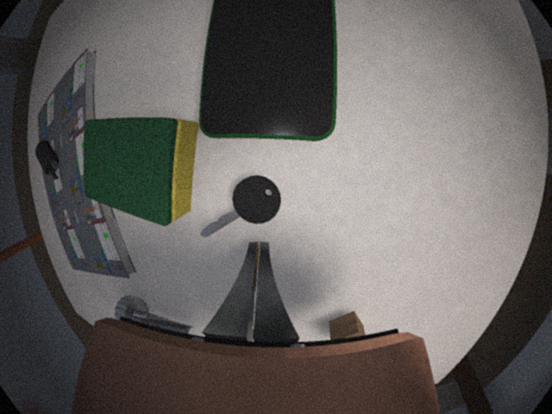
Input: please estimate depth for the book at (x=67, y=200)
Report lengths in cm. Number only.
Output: 13.3
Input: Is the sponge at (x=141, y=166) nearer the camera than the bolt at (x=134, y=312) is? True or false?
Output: True
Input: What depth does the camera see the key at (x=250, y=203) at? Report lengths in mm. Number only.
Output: 113
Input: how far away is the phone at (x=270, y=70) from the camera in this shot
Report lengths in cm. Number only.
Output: 8.6
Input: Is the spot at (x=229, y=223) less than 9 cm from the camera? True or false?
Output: False
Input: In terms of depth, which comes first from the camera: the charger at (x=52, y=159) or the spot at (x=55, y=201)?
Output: charger at (x=52, y=159)
